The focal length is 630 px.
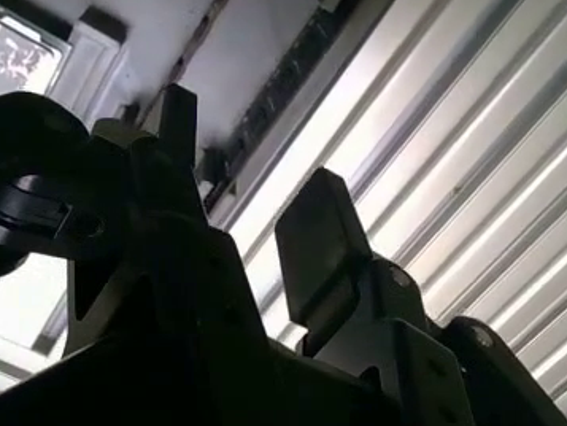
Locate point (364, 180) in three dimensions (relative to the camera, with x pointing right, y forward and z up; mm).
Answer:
(34, 269, 14)

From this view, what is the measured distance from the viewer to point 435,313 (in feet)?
1.01

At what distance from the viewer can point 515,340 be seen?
0.32m

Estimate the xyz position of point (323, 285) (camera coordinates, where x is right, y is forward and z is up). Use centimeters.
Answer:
(0.8, 12.9, -1.5)

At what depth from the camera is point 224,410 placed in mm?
67

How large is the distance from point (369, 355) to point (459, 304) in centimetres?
21.6

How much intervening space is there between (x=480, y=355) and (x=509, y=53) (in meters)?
0.17

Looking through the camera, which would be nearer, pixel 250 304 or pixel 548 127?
pixel 250 304

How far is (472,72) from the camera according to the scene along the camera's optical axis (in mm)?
247

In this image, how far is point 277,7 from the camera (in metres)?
0.22

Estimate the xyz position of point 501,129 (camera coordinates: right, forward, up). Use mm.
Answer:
(87, 260, 34)

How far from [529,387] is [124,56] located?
0.579ft

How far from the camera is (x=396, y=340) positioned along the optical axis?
0.10 metres

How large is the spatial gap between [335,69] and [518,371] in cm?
15.0

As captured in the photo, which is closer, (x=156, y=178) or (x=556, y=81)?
(x=156, y=178)

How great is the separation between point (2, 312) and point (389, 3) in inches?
8.86

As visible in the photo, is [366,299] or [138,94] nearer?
[366,299]

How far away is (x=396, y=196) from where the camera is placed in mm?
274

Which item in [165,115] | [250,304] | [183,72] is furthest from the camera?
[183,72]

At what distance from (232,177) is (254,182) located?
1.04 inches

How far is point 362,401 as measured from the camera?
0.287 ft

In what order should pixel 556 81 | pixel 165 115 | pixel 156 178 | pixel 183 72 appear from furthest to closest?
pixel 556 81, pixel 183 72, pixel 165 115, pixel 156 178

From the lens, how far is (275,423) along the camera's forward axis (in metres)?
0.07
